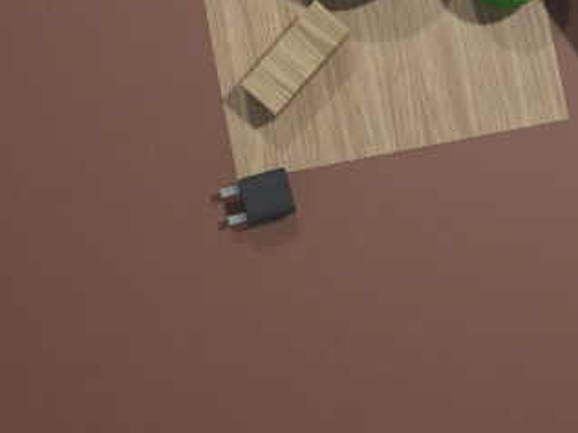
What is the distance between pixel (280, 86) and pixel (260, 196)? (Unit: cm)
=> 8.4
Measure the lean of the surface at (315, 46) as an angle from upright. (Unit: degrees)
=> 90
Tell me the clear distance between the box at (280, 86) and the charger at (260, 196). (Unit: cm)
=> 3.9
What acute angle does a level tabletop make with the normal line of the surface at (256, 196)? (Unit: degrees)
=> 89
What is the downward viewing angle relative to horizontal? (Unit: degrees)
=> 87
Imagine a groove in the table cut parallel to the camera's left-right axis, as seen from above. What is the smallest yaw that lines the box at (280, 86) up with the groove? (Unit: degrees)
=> 49
